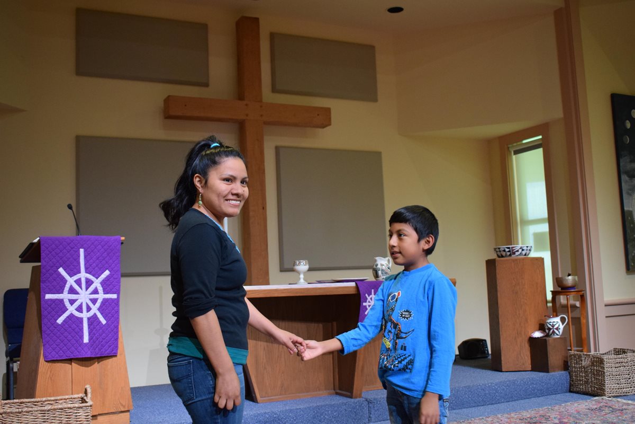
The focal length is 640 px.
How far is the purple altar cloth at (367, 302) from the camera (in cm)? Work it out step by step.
Opposite edges: (358, 281), (361, 322)
Actual size ≈ 23.8 cm
Apparent size = √((361 - 358)² + (322 - 281)²) = 41 px
Depth = focal length × actual size / apparent size = 640 × 23.8 / 41 = 371.5 cm
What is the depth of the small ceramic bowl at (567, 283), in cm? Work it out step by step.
Opposite edges: (555, 282), (577, 282)
Actual size ≈ 16.1 cm
Apparent size = 577 - 555 = 22 px
Depth = focal length × actual size / apparent size = 640 × 16.1 / 22 = 468.4 cm
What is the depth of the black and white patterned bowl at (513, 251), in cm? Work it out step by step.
Opposite edges: (494, 252), (532, 250)
Actual size ≈ 27.2 cm
Apparent size = √((532 - 494)² + (252 - 250)²) = 38 px
Depth = focal length × actual size / apparent size = 640 × 27.2 / 38 = 458.1 cm
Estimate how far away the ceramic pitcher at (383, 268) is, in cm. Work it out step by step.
Opposite edges: (380, 256), (380, 280)
Actual size ≈ 14.9 cm
Apparent size = 280 - 256 = 24 px
Depth = focal length × actual size / apparent size = 640 × 14.9 / 24 = 397.3 cm
